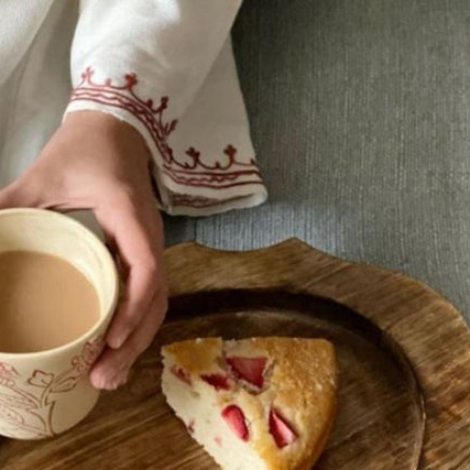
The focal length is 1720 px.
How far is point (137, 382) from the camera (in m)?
0.888
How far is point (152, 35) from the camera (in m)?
0.869
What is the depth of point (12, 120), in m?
0.952
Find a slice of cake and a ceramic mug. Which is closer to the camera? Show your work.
Slice of cake: at (254, 405), depth ≈ 84.1 cm
Ceramic mug: at (13, 374), depth ≈ 75.4 cm
Compare the depths: 75.4 < 84.1
Answer: ceramic mug
